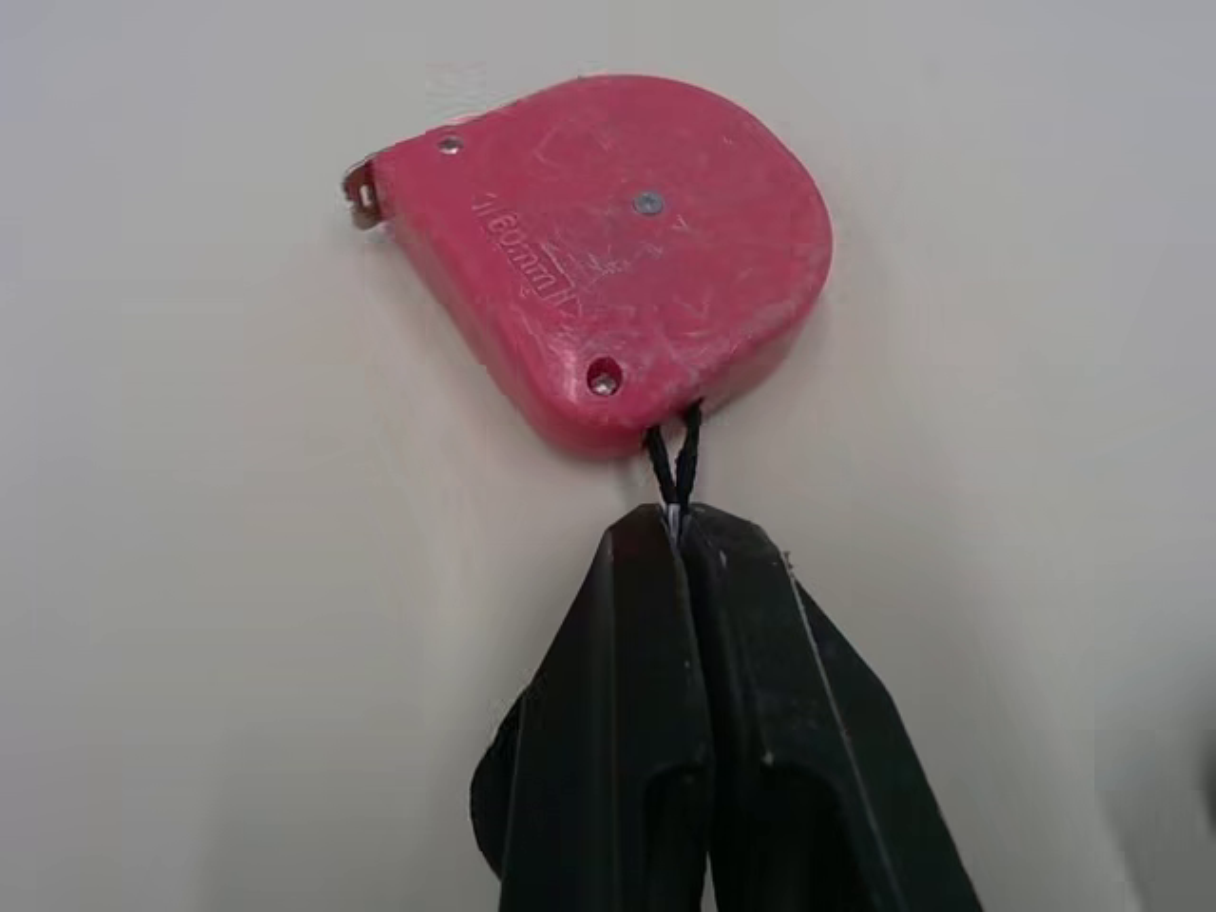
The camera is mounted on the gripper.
A gripper closing on the pink tape measure needs an opening of about 55 millimeters.
